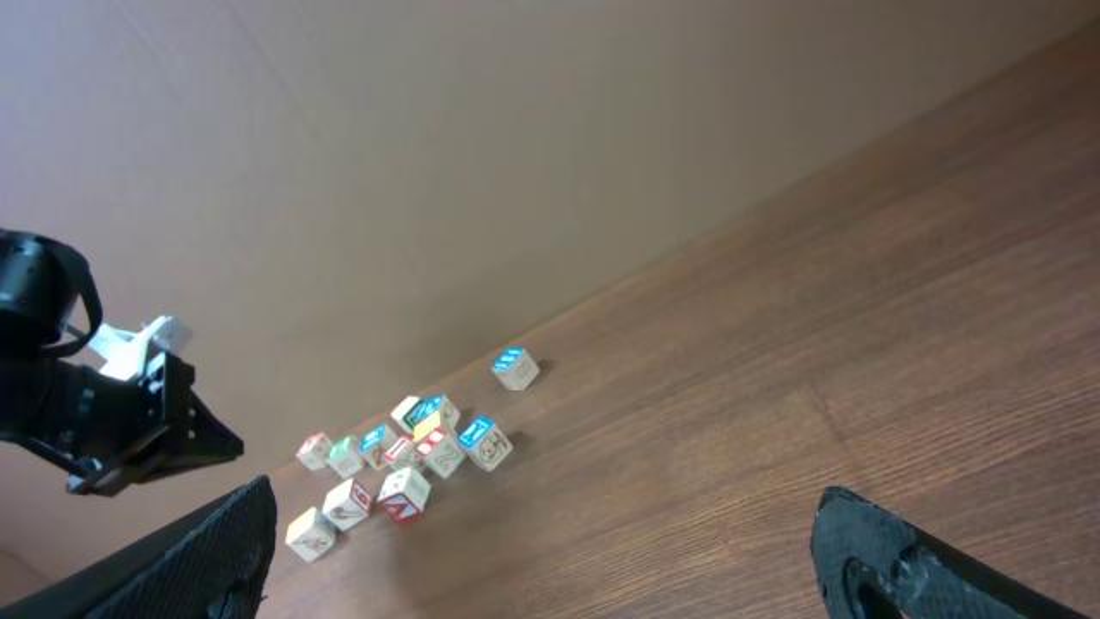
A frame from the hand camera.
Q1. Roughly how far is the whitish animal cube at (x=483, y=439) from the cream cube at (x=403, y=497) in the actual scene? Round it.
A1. Looks like 9 cm.

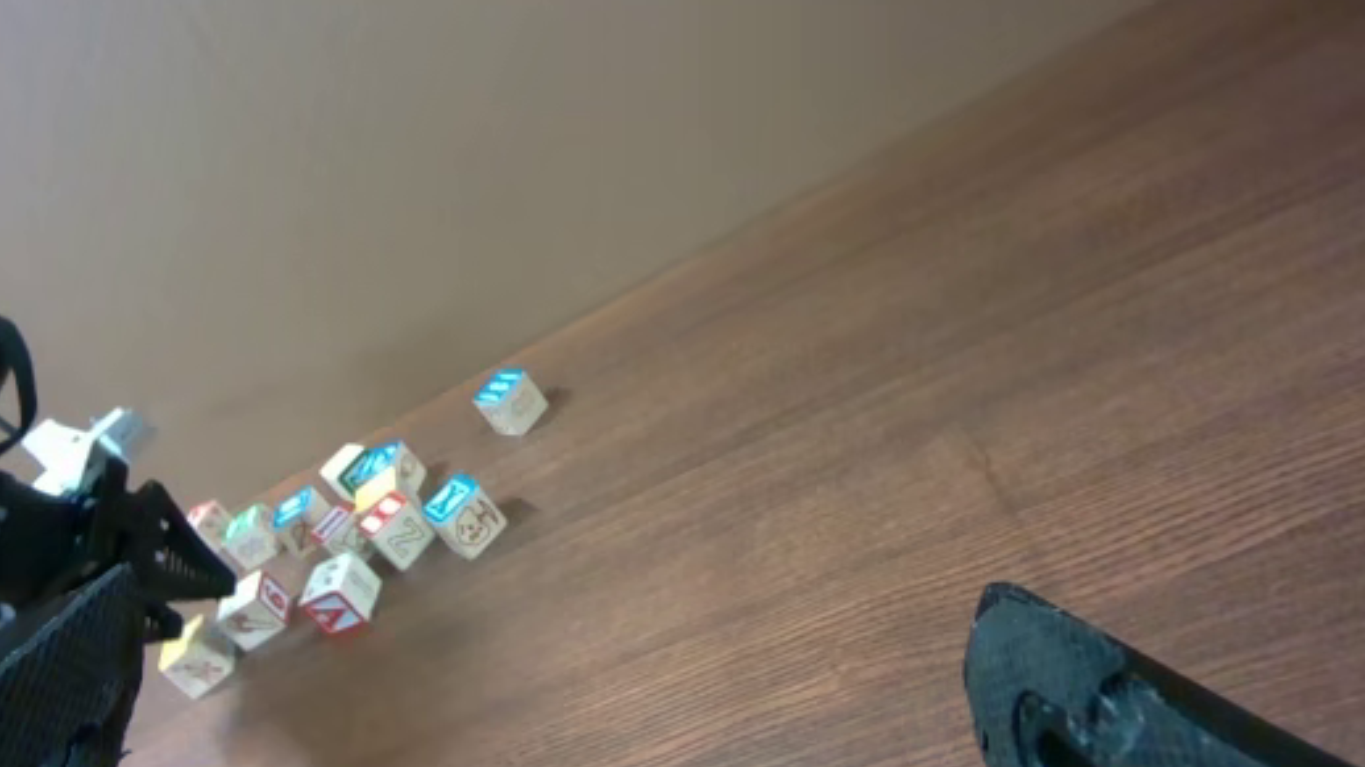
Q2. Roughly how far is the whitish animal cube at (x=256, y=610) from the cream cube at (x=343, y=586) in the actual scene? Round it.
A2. Looks like 8 cm.

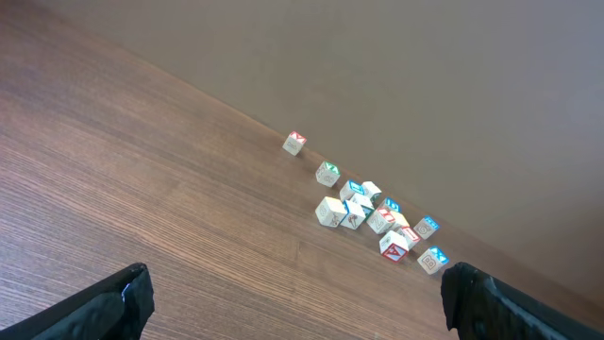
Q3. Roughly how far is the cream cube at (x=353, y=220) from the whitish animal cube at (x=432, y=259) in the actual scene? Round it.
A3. Looks like 15 cm.

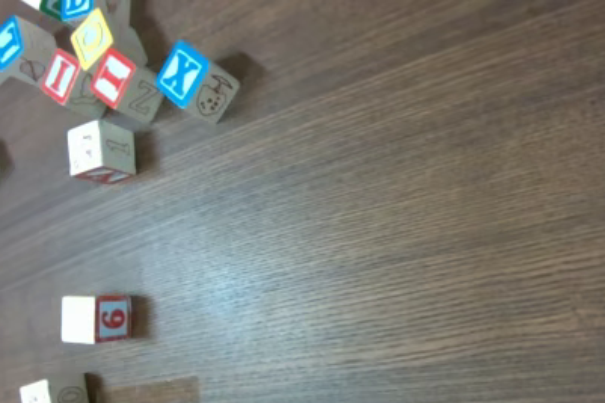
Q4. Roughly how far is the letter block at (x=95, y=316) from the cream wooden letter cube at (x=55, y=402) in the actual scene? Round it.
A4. Looks like 7 cm.

